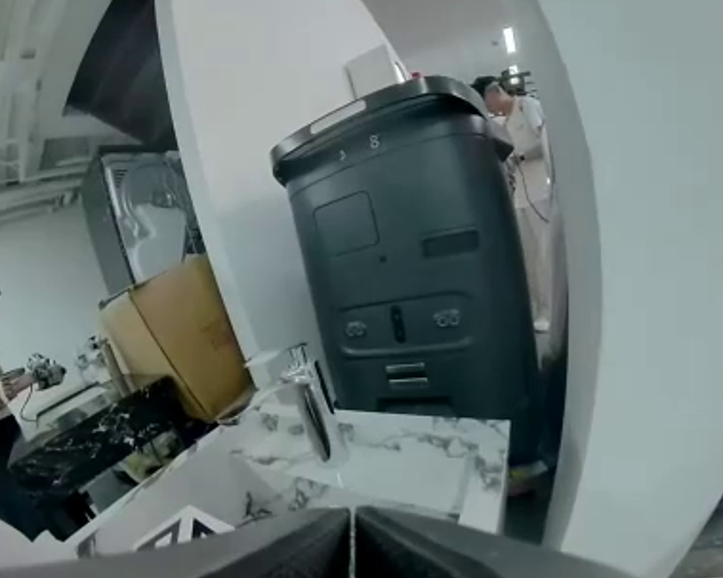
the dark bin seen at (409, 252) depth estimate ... 62.3 centimeters.
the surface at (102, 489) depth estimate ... 93.0 centimeters.
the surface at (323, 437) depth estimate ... 32.3 centimeters.
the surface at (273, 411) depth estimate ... 44.7 centimeters.
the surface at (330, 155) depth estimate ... 66.1 centimeters.
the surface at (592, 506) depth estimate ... 23.8 centimeters.
